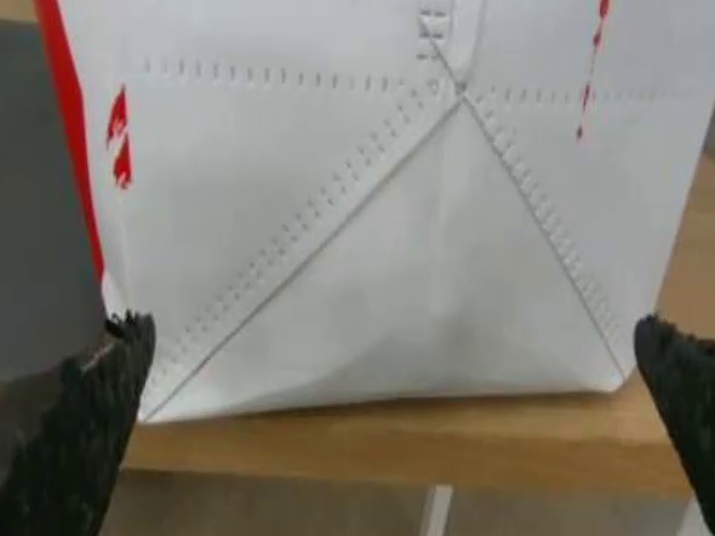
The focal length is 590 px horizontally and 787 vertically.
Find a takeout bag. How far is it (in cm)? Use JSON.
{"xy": [387, 136], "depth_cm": 18.6}
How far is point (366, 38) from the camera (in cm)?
17.5
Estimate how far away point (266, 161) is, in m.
0.186
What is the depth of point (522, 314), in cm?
22.3
